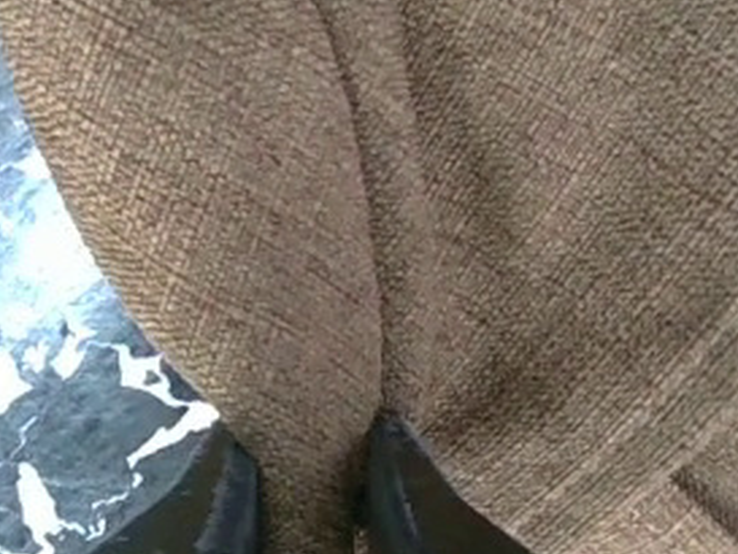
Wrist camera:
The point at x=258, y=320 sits 121 mm from the camera.
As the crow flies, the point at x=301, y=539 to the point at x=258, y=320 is 29 mm.
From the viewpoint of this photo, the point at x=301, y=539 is 130 mm away.
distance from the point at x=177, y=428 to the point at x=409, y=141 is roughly 54 mm
